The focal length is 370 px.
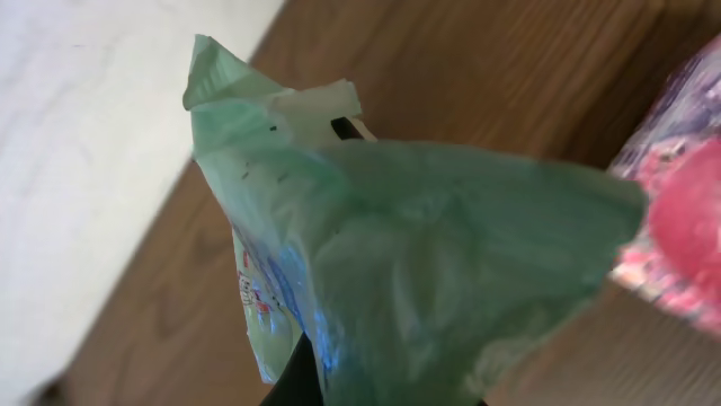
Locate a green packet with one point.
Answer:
[428, 248]

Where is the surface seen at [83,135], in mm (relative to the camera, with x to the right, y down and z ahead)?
(-216, -52, 286)

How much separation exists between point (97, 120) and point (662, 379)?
412mm

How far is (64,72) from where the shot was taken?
0.831 feet

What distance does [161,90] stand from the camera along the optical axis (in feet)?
1.021

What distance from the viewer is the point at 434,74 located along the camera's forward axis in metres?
0.264

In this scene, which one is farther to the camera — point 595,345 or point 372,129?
point 372,129

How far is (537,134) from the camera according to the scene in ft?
0.757

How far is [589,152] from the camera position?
21.7 centimetres

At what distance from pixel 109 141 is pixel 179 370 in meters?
0.217

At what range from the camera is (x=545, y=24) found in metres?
0.235

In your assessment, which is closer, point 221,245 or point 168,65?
point 168,65

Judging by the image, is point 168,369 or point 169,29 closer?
point 169,29

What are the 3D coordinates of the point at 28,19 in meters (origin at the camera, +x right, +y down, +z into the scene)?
(-0.203, -0.112, 0.225)

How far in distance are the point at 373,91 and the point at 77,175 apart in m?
0.253

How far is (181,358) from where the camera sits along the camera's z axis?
1.125ft

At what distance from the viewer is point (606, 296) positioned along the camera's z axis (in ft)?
0.679

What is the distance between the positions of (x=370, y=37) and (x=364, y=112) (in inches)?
2.42
